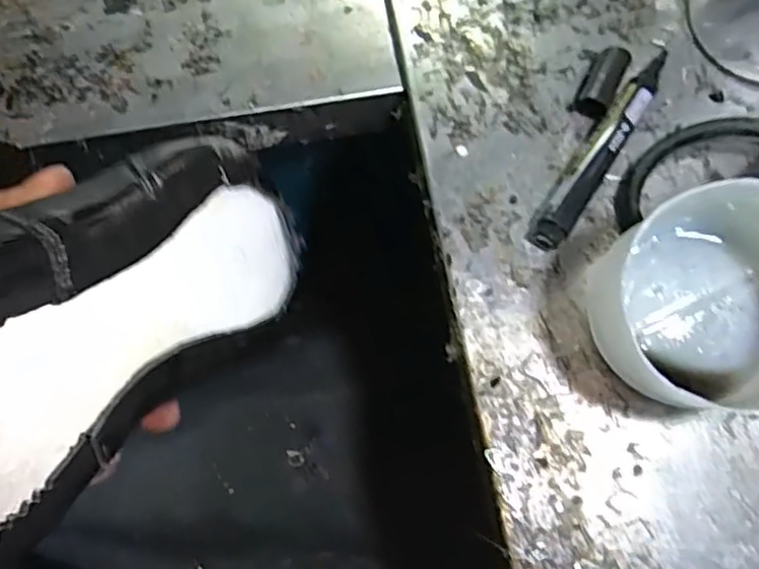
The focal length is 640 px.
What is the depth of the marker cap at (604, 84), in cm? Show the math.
Edges: (619, 47), (584, 117)
Physical size parallel to the image plane ≈ 4.2 cm
Apparent size = sqrt((619 - 584)^2 + (117 - 47)^2) = 78 px
Depth = focal length * physical size / apparent size = 640 * 4.2 / 78 = 34.5 cm
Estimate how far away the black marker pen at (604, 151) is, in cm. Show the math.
Edges: (663, 50), (537, 247)
Physical size parallel to the image plane ≈ 12.0 cm
Apparent size = sqrt((663 - 537)^2 + (247 - 50)^2) = 234 px
Depth = focal length * physical size / apparent size = 640 * 12.0 / 234 = 32.8 cm
